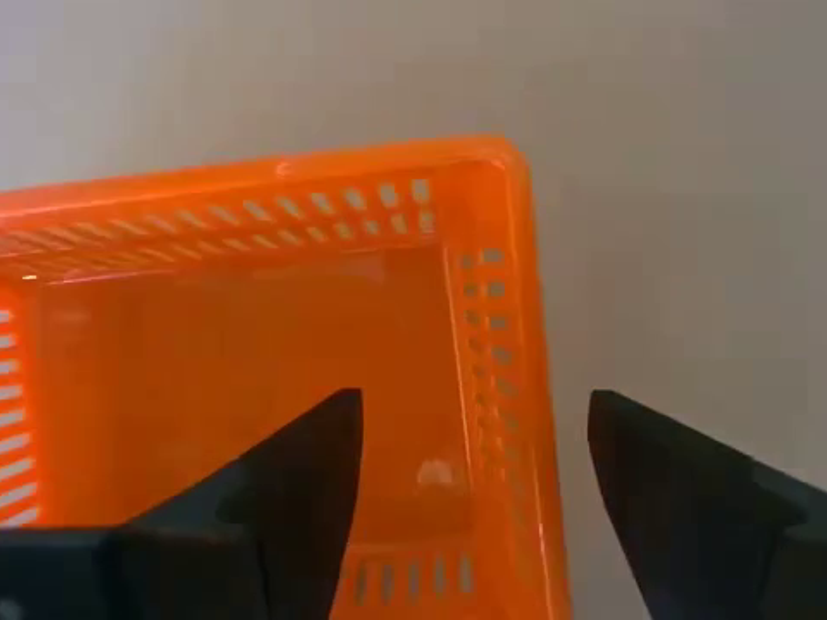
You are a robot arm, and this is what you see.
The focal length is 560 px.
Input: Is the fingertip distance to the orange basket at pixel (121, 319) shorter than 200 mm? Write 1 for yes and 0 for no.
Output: 1
